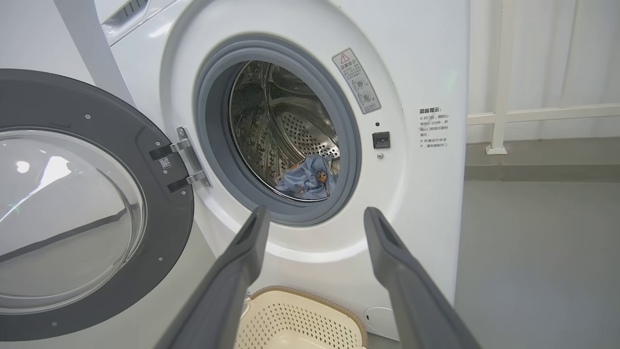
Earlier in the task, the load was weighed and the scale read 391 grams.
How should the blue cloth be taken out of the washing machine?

Grip a loose fold of the cloth and pull it slowly out through the round opening without snagging it on the rim.

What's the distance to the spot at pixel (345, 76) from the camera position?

11.5 inches

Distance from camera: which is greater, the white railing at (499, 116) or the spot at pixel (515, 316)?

The white railing at (499, 116)

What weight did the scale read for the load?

391 grams

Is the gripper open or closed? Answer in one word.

Open

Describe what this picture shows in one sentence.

An open gripper faces a white front-loading washing machine with its door open, a blue cloth inside the drum and a cream perforated basket on the floor below.

